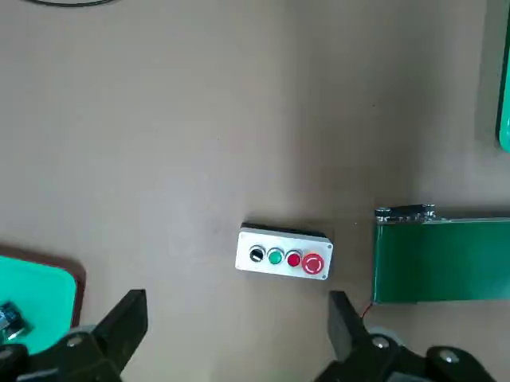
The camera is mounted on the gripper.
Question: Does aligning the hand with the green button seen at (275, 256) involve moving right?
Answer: Yes

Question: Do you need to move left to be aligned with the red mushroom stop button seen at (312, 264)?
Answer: No

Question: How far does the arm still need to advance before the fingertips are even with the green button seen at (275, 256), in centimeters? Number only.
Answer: 38.1

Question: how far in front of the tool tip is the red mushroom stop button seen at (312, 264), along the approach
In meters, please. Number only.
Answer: 0.373

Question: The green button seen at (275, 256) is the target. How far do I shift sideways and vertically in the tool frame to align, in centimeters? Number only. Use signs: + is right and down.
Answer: [3.5, 10.7]

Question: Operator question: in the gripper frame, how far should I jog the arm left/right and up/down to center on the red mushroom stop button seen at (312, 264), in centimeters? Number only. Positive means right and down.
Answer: [10.0, 11.8]

